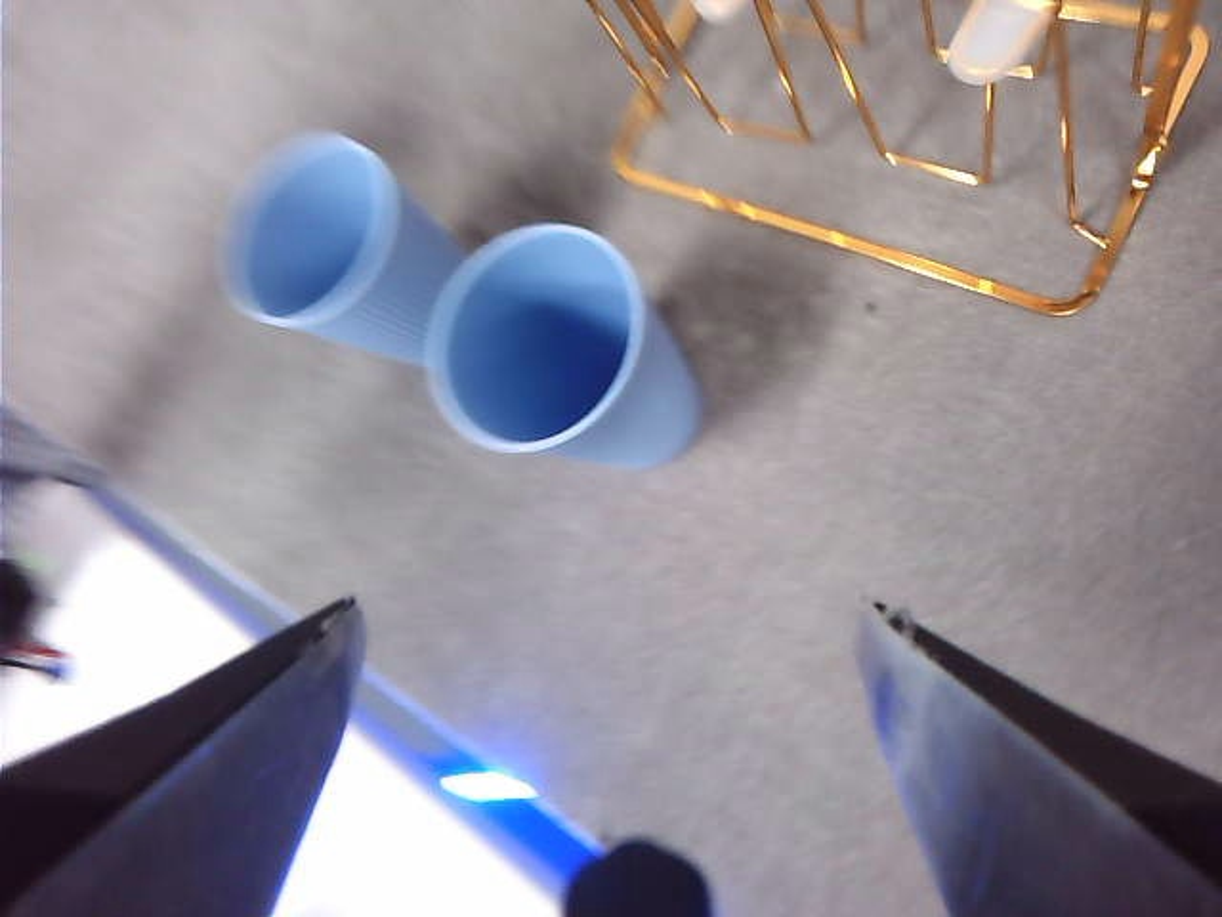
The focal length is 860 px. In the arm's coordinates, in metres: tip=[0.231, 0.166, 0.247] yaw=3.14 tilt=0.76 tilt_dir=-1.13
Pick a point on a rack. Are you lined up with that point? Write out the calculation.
Rack: pixel (898, 134)
Spot straight below the gripper: (843, 687)
Gap right in the picture ≈ 0.041 m
Gap up in the picture ≈ 0.232 m
Picture right, in the arm's axes = (cos(yaw), sin(yaw)) = (cos(3.14), sin(3.14)) = (-1.000, 0.002)
Picture up, in the arm's axes = (-sin(yaw), cos(yaw)) = (-0.002, -1.000)
Move = gap right × picture right + gap up × picture up = 0.041 × (-1.000, 0.002) + 0.232 × (-0.002, -1.000) = (-0.041, -0.232) m
New position = tip + move = (0.231, 0.166) + (-0.041, -0.232) = (0.190, -0.066) m
Distance to move = √((-0.041)² + (-0.232)²) = 0.236 m
Lined up (within 0.02 m)? 0.236 ≥ 0.02, so no
